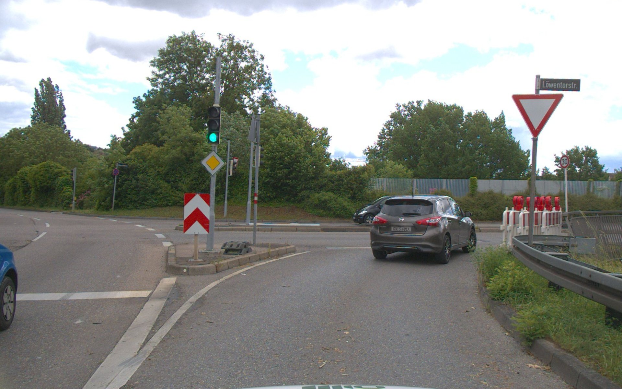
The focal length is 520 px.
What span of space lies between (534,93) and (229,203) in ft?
82.1

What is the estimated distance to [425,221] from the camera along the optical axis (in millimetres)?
11428

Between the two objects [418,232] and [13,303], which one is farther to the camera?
[418,232]

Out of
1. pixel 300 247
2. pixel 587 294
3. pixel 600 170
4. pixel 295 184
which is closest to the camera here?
pixel 587 294

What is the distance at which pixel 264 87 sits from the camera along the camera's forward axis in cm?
4255

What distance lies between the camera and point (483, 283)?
8.25m

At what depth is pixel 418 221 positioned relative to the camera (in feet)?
37.5

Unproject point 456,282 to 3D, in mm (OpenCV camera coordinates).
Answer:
(2511, 1563, 9369)

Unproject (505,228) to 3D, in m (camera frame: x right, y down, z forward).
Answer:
(4.03, 0.75, 11.16)

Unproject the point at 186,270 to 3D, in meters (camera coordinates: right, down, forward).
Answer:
(-2.36, 1.38, 9.54)

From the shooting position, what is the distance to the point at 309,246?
49.7ft

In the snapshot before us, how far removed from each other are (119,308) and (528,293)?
5348 millimetres

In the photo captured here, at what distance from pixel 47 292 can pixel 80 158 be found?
60499mm

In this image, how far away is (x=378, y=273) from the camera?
1019cm

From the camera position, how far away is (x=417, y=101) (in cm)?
7300

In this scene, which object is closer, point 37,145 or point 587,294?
point 587,294

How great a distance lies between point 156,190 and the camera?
1287 inches

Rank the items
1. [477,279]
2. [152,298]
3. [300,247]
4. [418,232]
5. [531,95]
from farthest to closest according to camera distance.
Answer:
1. [300,247]
2. [418,232]
3. [477,279]
4. [531,95]
5. [152,298]

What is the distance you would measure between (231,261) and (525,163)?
49.3 meters

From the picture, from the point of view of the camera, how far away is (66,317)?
640 centimetres

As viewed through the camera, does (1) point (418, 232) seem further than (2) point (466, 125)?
No

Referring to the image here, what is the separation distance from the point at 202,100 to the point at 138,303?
1386 inches

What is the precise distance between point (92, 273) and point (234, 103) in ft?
110
